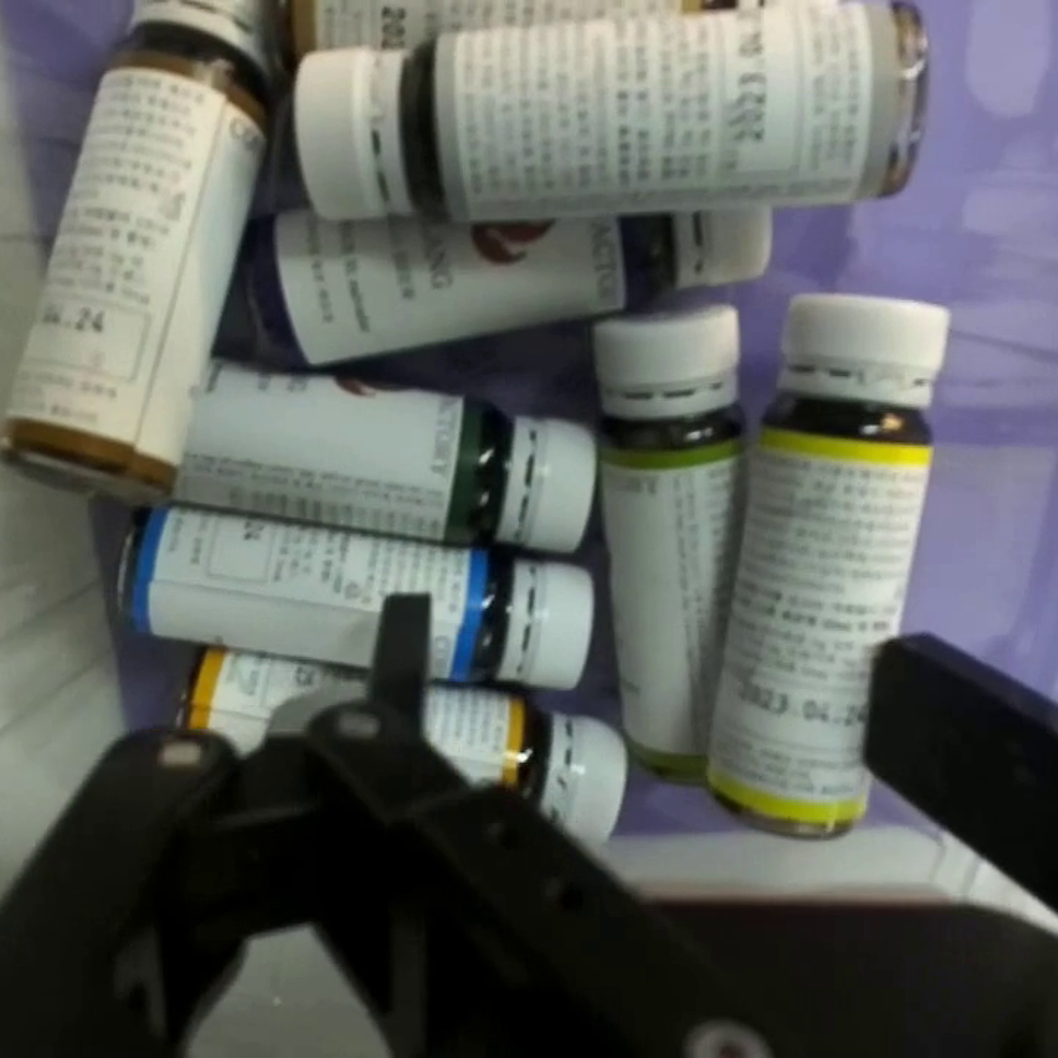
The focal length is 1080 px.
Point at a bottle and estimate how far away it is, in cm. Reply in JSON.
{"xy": [841, 457], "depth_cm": 15.1}
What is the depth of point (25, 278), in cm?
18.6
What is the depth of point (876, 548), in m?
0.15
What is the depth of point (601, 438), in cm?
16.9
